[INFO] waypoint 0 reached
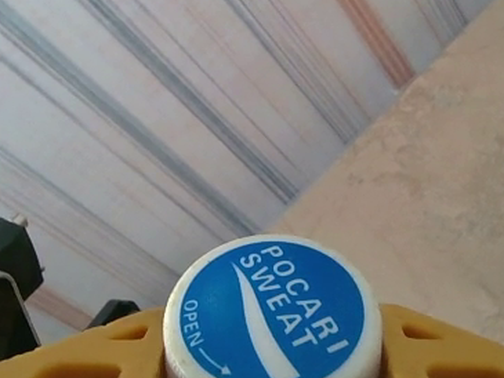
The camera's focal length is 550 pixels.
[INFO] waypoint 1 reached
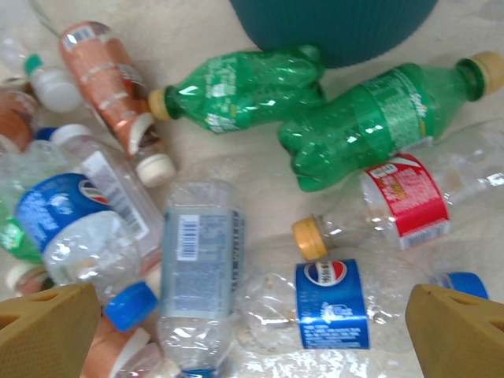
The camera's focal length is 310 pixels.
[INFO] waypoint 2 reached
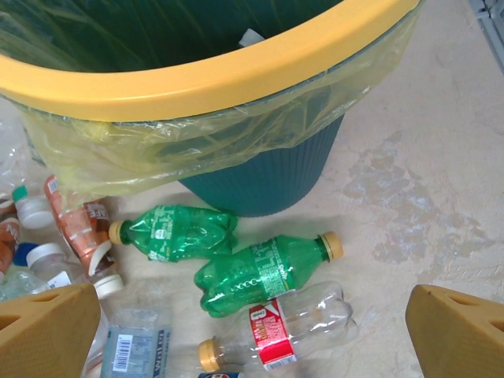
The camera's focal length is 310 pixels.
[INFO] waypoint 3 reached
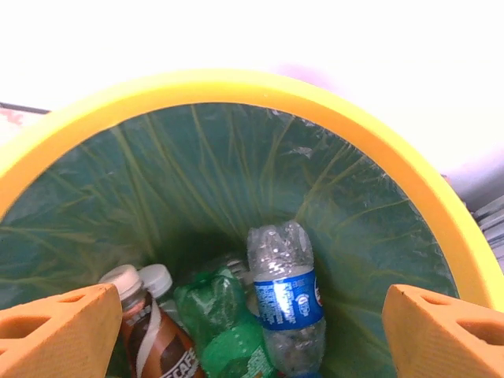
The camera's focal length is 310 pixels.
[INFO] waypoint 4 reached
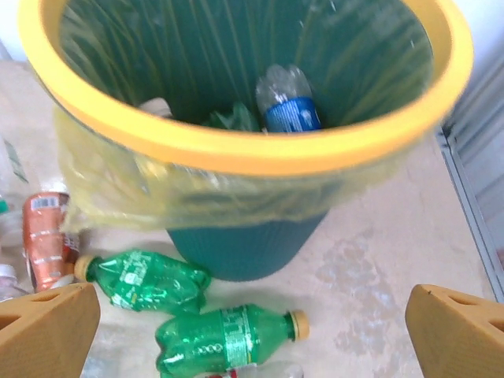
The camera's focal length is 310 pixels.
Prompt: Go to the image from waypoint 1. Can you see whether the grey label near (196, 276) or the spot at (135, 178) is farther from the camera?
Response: The spot at (135, 178)

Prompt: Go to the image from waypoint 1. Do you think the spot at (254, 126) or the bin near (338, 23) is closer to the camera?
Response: The bin near (338, 23)

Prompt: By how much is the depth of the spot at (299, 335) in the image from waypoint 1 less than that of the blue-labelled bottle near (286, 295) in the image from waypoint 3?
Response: 6.3 centimetres

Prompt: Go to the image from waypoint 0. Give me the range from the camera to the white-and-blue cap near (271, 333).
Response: Roughly 7.6 centimetres

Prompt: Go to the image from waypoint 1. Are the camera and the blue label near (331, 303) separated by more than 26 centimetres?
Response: Nope

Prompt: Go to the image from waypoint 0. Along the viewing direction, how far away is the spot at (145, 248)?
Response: Roughly 69.6 centimetres

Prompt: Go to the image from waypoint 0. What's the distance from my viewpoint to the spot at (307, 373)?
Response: Roughly 7.1 centimetres

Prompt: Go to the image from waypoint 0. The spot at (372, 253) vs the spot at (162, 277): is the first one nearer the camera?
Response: Yep

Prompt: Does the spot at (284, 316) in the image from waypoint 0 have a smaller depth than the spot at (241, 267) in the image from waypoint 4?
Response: Yep

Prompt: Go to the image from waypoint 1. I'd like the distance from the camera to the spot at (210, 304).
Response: Roughly 21.1 centimetres

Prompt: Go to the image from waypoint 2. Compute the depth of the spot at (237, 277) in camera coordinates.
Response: Roughly 31.7 centimetres

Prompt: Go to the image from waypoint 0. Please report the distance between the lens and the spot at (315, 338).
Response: Roughly 7.5 centimetres

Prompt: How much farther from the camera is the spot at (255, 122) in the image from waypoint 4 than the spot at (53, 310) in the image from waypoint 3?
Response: 25.0 centimetres

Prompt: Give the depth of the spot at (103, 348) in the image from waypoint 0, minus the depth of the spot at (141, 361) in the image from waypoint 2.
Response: -22.8 centimetres

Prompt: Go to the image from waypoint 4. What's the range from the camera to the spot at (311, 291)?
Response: Roughly 39.7 centimetres

